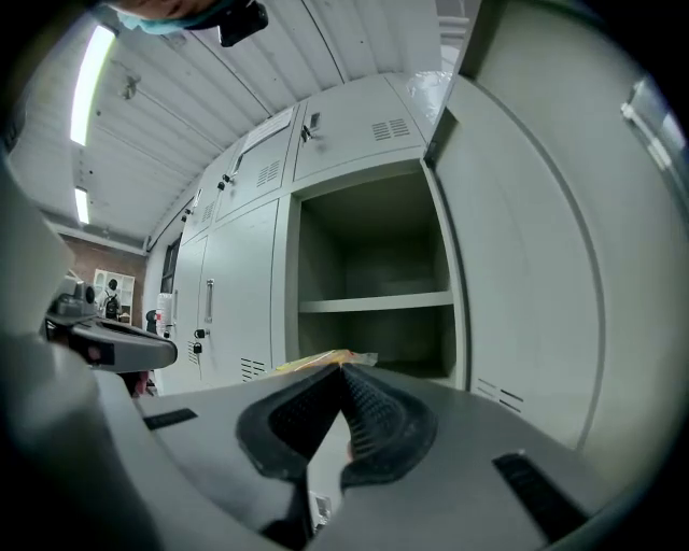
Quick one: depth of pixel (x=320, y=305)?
283 mm
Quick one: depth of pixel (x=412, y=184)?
289 mm
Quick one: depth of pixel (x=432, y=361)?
480 mm
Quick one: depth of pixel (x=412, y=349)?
527 mm
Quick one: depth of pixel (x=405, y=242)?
587 mm
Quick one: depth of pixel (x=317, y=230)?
431 mm
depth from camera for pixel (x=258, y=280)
274 mm
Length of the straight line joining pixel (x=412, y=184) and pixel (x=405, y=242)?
316 mm
